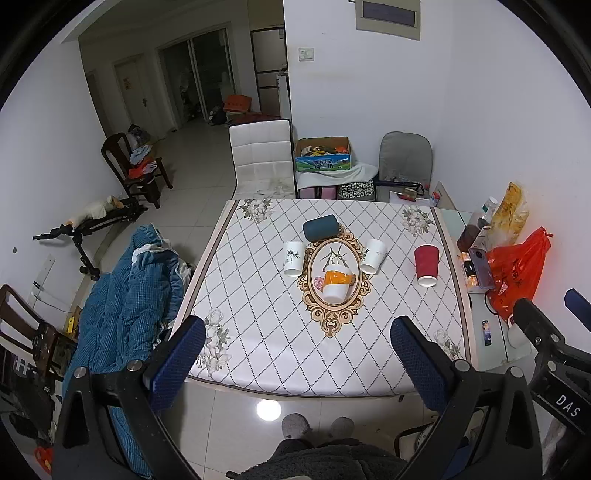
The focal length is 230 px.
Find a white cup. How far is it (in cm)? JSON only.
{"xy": [376, 250], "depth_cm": 64.9}
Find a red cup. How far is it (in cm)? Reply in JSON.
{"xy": [425, 254], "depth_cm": 61.8}
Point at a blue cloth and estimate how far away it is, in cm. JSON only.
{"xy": [132, 302], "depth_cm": 87.9}
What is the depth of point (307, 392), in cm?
47.3
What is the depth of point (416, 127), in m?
1.212
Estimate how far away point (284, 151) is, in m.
1.379
